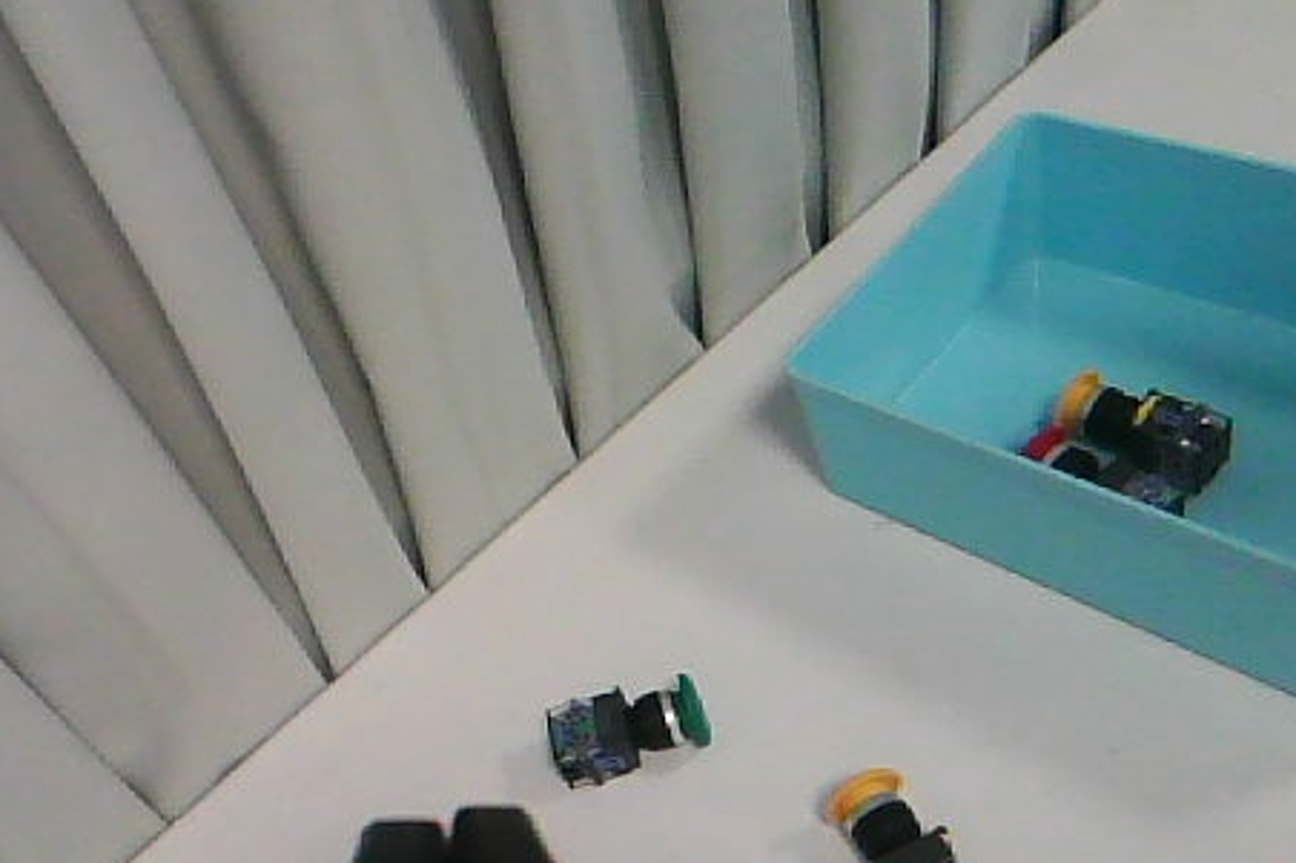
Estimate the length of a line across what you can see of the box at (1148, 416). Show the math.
Physical size ≈ 24.5 cm
Opposite edges: (1071, 592), (1260, 164)
Size in the image = √((1260 − 1071)² + (592 − 164)²) = 468 px
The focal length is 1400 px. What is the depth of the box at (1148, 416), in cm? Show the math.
Depth = focal length × physical size / size in the image = 1400 × 24.5 / 468 = 73.3 cm
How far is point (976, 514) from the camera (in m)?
0.71
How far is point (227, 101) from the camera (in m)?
0.58
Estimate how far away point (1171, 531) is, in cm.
61.1
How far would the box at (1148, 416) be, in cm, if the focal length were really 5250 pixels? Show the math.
Depth = focal length × physical size / size in the image = 5250 × 24.5 / 468 = 274.8 cm
